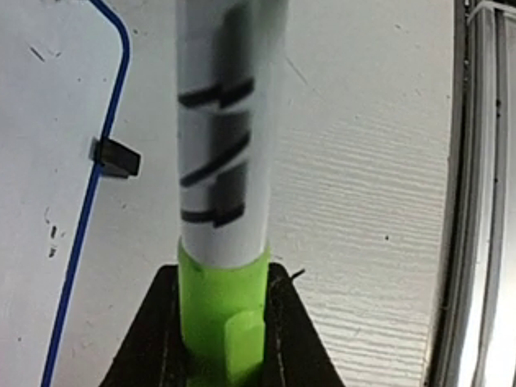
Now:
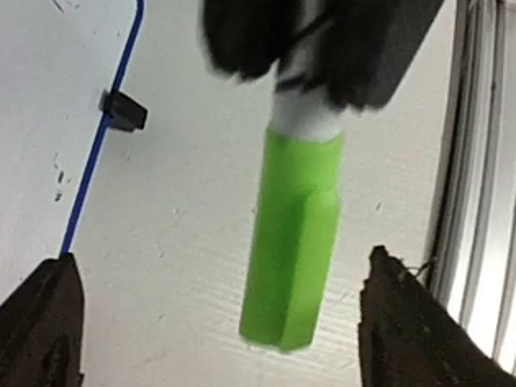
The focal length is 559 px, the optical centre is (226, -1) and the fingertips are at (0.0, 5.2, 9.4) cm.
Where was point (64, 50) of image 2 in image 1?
[49, 98]
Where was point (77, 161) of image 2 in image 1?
[70, 215]
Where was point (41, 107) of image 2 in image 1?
[29, 161]
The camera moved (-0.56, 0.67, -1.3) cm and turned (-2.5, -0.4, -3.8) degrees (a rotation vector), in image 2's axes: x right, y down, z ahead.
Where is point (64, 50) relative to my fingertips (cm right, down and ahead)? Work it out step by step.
In image 1: (49, 98)
Lens distortion: too large to triangulate
Estimated depth ≈ 28.0 cm
Right of the camera ≈ -8.4 cm
Down from the camera ≈ 2.6 cm
From the fingertips = (right, down, depth) - fingertips = (-8.4, 2.6, 28.0) - (0.0, 5.2, 9.4) = (-8.4, -2.6, 18.6) cm
Would the fingertips close on that exact spot? no
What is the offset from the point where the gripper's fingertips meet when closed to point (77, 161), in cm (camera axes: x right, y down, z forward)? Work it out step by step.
In image 1: (70, 215)
Lens distortion: too large to triangulate
Estimated depth ≈ 28.1 cm
Right of the camera ≈ -7.9 cm
Down from the camera ≈ 8.6 cm
From the fingertips = (right, down, depth) - fingertips = (-7.9, 8.6, 28.1) - (0.0, 5.2, 9.4) = (-7.9, 3.4, 18.7) cm
Would the fingertips close on that exact spot? no
